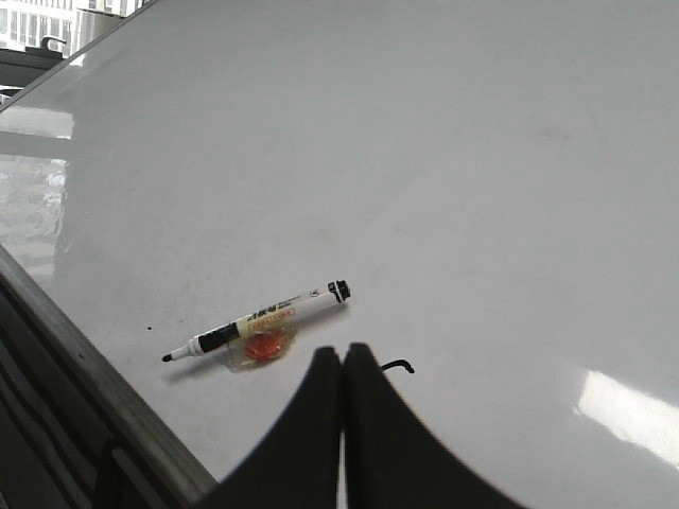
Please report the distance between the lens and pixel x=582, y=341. 0.303 m
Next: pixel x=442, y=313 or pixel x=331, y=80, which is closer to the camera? pixel x=442, y=313
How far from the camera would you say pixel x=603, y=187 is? 0.367 m
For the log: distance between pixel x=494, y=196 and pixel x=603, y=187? 0.073 m
